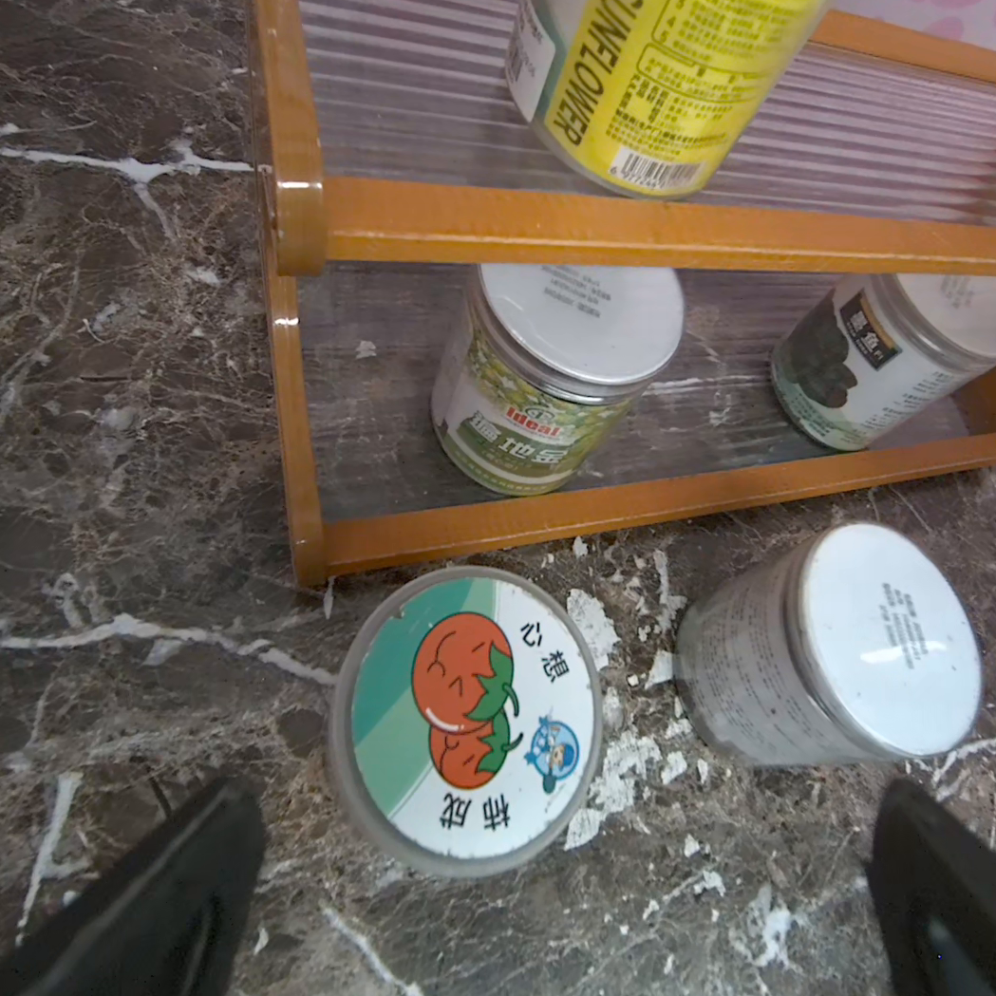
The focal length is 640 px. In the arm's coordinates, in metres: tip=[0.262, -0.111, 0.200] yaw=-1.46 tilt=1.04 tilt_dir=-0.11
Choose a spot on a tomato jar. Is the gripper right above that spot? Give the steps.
Tomato jar: pixel (469, 721)
Going straight down, the gripper lands at: (437, 830)
Error right in the picture ≈ 0.007 m
Error up in the picture ≈ 0.027 m
Picture right, in the arm's axes = (cos(yaw), sin(yaw)) = (cos(-1.46), sin(-1.46)) = (0.111, -0.994)
Picture up, in the arm's axes = (-sin(yaw), cos(yaw)) = (0.994, 0.111)
Move = error right × picture right + error up × picture up = 0.007 × (0.111, -0.994) + 0.027 × (0.994, 0.111) = (0.028, -0.004) m
New position = tip + move = (0.262, -0.111) + (0.028, -0.004) = (0.290, -0.115) m
Length of the move = √(0.028² + (-0.004)²) = 0.028 m
Lined up (within 0.02 m)? 0.028 ≥ 0.02, so no
